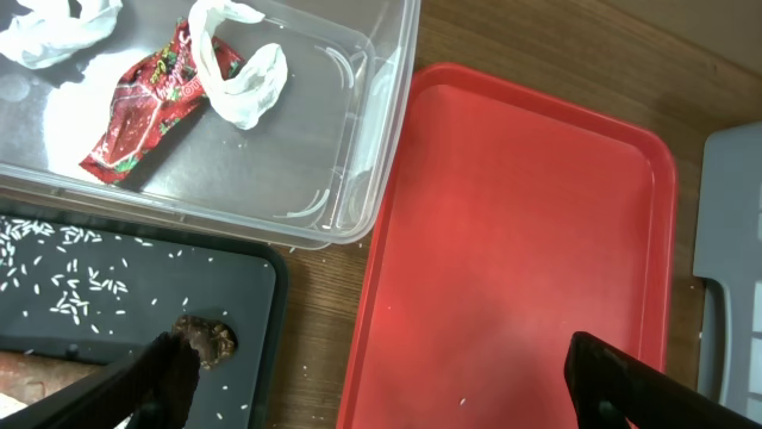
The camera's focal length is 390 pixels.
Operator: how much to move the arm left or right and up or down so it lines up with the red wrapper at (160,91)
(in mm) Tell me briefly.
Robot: Adjust 158 millimetres left and 32 millimetres up.
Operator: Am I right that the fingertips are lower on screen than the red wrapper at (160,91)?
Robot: Yes.
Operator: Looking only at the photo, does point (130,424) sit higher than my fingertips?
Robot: No.
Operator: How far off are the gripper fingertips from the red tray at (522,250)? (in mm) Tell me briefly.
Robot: The gap is 287 millimetres.
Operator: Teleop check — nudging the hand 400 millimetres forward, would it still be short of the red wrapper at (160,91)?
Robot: no
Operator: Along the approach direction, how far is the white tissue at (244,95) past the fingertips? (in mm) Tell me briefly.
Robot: 217 millimetres forward.
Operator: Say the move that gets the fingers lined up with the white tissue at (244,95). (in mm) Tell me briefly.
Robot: 99 millimetres left and 27 millimetres up, then it's aligned.
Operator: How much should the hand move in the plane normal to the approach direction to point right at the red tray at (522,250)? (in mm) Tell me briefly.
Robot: Move 128 millimetres right and 111 millimetres down.
